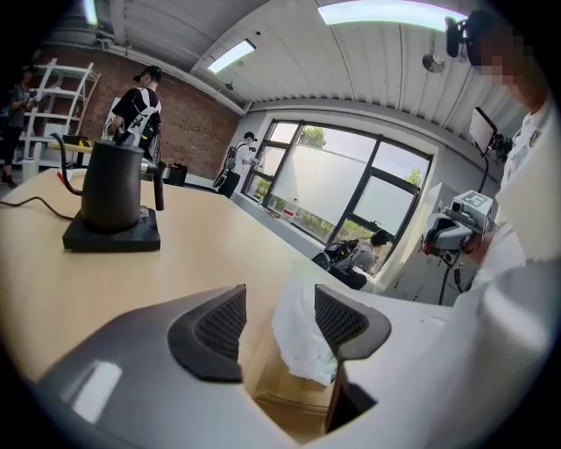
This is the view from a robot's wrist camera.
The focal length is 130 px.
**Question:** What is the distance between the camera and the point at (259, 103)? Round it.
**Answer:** 281 cm from the camera.

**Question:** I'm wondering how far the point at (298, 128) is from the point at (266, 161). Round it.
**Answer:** Best guess: 110 cm.

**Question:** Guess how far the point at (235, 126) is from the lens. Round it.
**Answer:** About 331 cm.

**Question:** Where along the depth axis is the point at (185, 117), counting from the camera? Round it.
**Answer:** That's 225 cm.

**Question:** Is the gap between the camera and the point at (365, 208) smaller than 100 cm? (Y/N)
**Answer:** N

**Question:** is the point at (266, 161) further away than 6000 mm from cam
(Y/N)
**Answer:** N

